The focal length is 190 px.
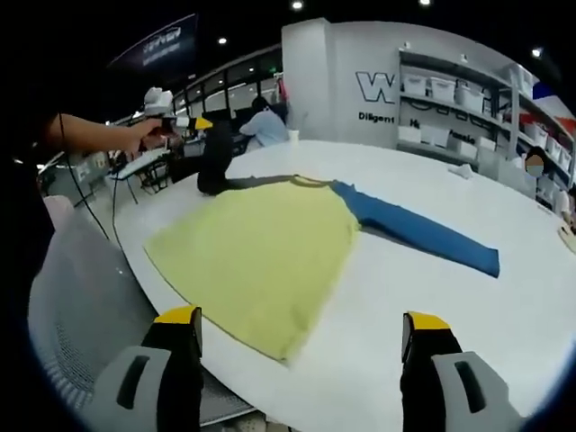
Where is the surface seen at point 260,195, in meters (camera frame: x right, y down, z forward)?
(-0.091, -0.071, 0.448)

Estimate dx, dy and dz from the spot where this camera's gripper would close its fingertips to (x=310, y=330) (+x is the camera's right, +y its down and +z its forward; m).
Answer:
(0.001, 0.053, 0.047)

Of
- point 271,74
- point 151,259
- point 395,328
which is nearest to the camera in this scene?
point 395,328

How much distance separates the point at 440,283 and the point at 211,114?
3.23 metres

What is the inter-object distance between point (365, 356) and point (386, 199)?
361 millimetres

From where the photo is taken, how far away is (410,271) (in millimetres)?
231

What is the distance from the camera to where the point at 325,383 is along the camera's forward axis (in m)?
0.13

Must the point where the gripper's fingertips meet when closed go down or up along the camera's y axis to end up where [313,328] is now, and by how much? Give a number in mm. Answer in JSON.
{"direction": "down", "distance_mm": 52}

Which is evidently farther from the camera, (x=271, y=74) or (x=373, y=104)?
(x=271, y=74)

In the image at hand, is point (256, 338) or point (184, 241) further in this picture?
point (184, 241)

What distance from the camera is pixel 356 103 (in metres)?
2.18

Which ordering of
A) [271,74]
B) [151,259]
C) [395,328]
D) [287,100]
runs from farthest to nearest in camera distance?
[271,74], [287,100], [151,259], [395,328]

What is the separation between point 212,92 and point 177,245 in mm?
5128

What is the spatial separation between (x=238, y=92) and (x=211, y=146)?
13.727 ft

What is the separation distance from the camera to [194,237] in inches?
12.63

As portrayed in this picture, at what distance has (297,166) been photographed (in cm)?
65.0

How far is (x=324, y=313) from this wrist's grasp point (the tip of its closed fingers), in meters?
0.08

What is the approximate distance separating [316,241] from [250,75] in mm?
4288

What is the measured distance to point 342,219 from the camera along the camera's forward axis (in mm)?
345

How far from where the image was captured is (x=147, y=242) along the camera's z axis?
1.025 feet

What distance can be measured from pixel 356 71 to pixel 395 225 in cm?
273.8

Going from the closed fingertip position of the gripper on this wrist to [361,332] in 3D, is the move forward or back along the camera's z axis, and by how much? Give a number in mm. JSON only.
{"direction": "forward", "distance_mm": 41}

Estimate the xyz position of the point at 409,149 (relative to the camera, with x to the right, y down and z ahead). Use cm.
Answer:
(142.8, -97.4, 202.5)

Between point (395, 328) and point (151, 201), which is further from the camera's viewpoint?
point (151, 201)

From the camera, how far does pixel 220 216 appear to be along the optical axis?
37.8 cm

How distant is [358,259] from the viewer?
0.26 meters

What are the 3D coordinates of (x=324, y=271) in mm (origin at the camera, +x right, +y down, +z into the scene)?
(34, 61, 245)
